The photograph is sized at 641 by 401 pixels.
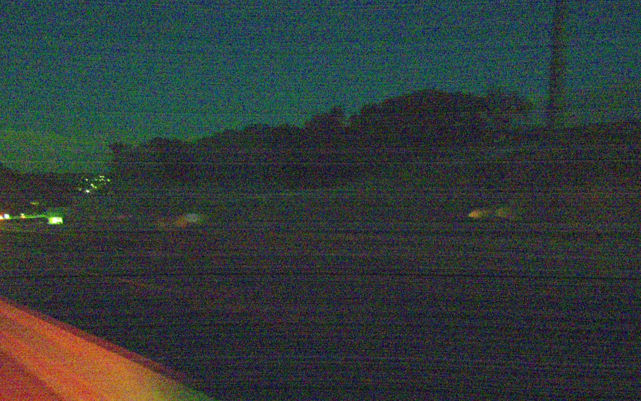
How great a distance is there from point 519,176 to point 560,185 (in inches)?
273

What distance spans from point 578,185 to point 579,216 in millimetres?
9967

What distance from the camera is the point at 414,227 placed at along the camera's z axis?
68562 mm

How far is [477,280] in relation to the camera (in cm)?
995

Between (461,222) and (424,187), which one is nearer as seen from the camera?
(461,222)

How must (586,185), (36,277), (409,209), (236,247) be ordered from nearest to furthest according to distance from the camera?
1. (36,277)
2. (236,247)
3. (586,185)
4. (409,209)

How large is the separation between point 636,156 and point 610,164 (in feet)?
11.6

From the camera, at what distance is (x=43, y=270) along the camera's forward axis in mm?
10655

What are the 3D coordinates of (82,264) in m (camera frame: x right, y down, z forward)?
(-7.39, 1.93, 11.99)

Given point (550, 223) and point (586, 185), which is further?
point (586, 185)

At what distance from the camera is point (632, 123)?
8378cm

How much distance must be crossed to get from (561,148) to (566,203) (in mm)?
15524

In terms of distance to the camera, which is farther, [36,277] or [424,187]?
[424,187]

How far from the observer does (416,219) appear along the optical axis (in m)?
70.2

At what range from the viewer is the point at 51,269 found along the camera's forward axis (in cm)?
1070

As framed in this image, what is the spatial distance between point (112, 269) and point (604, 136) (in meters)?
82.0

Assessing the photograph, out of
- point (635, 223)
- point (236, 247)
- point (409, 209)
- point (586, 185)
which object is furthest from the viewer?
point (409, 209)

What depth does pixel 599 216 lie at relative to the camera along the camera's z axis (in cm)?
5568

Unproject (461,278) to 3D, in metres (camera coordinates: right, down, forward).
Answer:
(3.00, 1.62, 8.90)

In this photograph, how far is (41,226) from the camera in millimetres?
24823

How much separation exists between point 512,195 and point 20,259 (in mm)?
69196

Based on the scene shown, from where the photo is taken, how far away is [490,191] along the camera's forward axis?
236ft

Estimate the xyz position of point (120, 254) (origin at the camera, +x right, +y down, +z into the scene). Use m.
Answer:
(-7.76, 2.05, 15.11)
